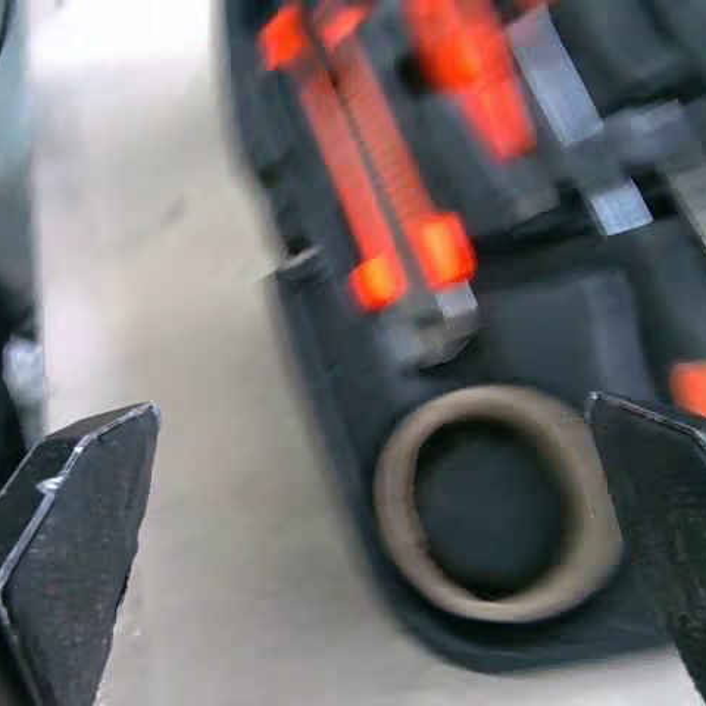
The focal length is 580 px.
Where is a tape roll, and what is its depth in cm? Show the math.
Position in the image: (494, 508)
Edge pixels: (460, 390), (525, 622)
Span in pixels = √((525 - 460)² + (622 - 390)²) = 241 px
True span ≈ 5.3 cm
Depth = focal length · true span / span in pixels = 580 · 5.3 / 241 = 12.8 cm
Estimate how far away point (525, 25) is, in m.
0.18
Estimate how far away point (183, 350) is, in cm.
18.1
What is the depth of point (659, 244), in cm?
15.0
